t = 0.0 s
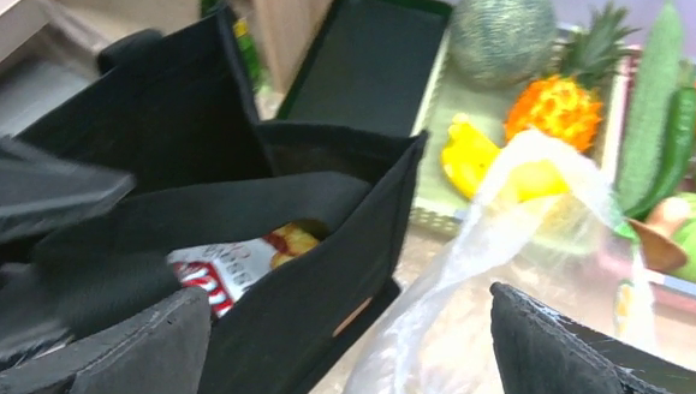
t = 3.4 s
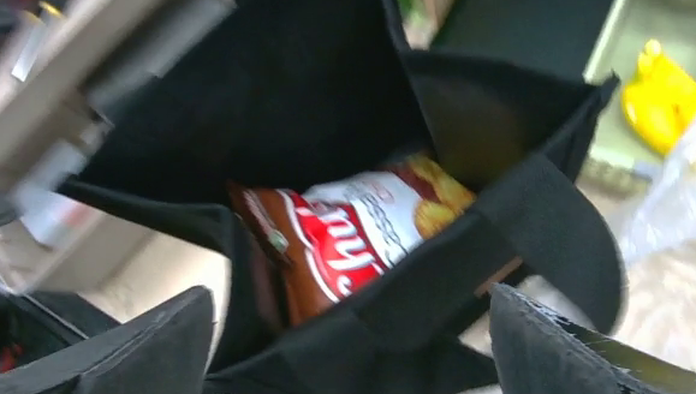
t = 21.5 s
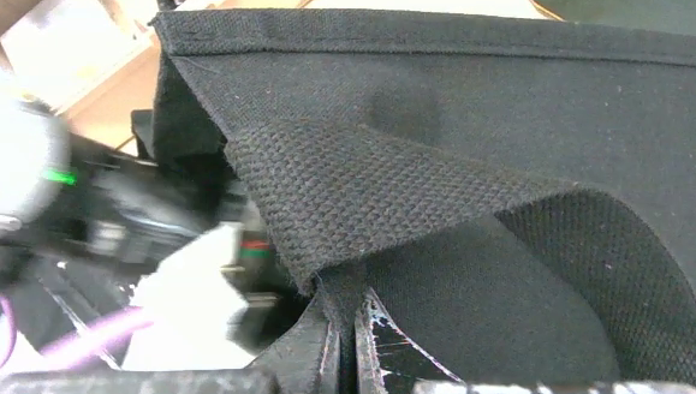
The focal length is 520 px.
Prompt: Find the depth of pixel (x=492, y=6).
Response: 47.2 centimeters

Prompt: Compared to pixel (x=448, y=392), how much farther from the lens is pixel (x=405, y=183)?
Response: 8.0 centimeters

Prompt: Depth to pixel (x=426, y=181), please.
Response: 11.4 centimeters

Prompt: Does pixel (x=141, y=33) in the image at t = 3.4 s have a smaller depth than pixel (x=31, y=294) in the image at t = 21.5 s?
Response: no

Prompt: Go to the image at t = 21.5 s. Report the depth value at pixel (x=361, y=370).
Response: 8.5 centimeters

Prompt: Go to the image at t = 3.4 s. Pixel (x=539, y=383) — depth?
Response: 10.4 centimeters

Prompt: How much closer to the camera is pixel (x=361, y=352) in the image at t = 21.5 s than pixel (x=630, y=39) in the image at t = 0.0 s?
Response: 56.5 centimeters

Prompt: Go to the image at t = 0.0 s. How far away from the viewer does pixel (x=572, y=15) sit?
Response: 68.6 centimeters

